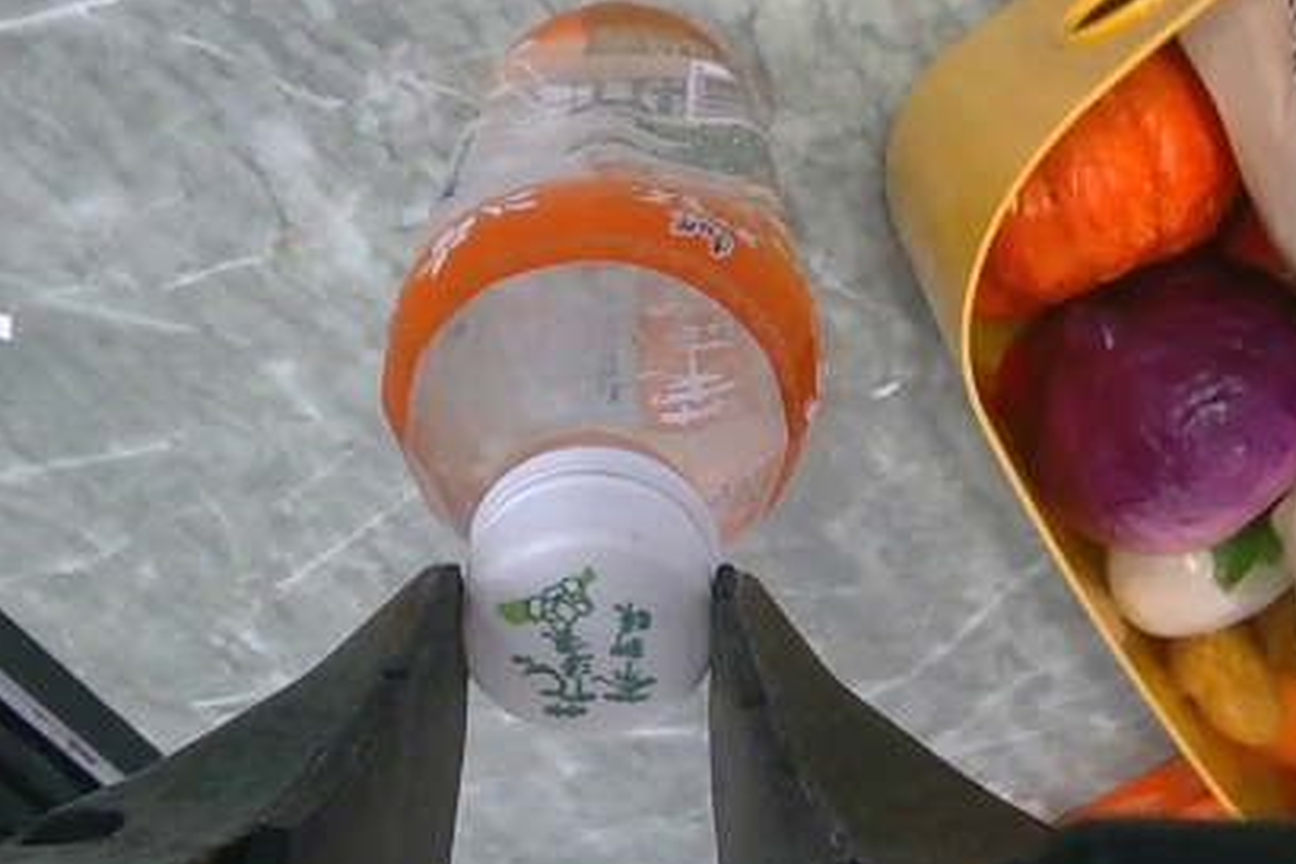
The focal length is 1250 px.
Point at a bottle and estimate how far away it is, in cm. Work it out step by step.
Pixel: (601, 338)
Edge pixels: (402, 290), (801, 446)
Apparent span = √((801 - 402)² + (446 - 290)²) = 428 px
True span ≈ 6.2 cm
Distance = focal length × true span / apparent span = 1250 × 6.2 / 428 = 18.1 cm
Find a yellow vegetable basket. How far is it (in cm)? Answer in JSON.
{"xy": [999, 100], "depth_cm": 26.7}
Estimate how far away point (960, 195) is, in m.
0.259
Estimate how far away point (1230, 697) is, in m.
0.359
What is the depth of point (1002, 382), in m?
0.327
